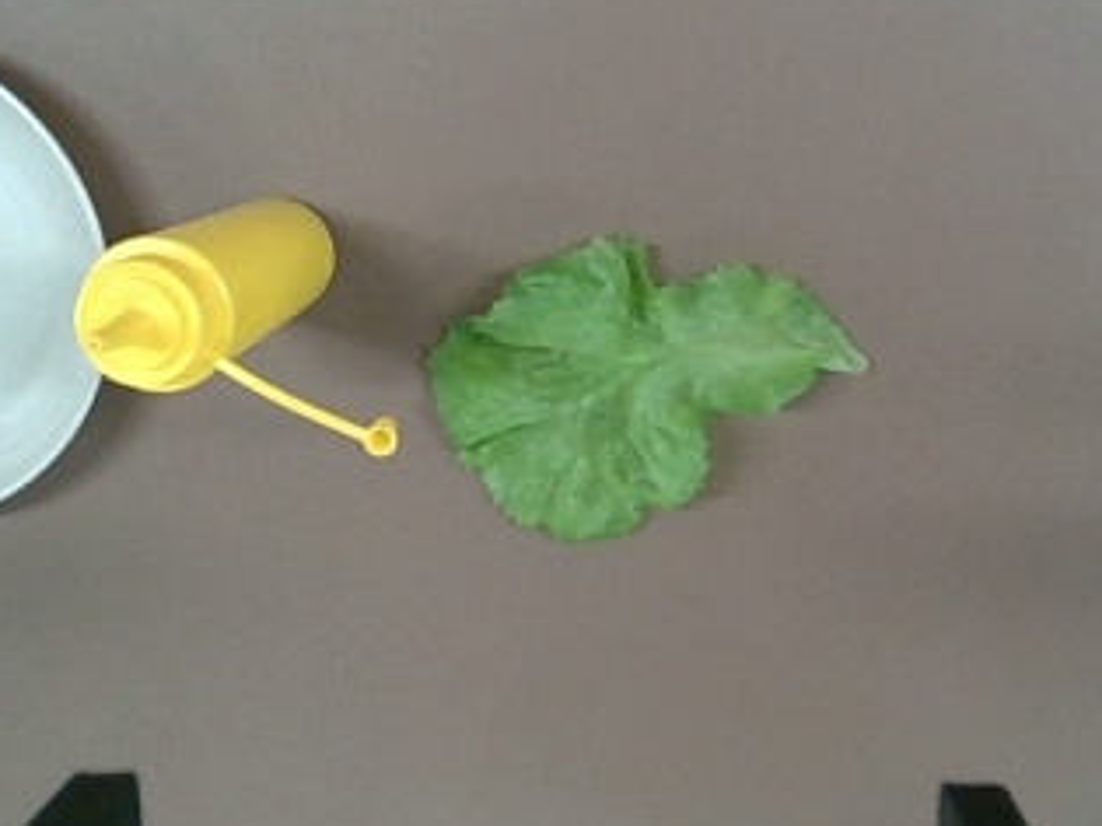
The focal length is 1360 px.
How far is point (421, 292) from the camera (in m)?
0.542
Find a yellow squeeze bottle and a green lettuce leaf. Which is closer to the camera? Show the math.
Yellow squeeze bottle: pixel (180, 299), depth ≈ 39.2 cm
Green lettuce leaf: pixel (575, 393), depth ≈ 53.5 cm
Compare the depths: 39.2 < 53.5
Closer: yellow squeeze bottle
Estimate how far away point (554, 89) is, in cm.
52.4
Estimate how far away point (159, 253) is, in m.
0.400
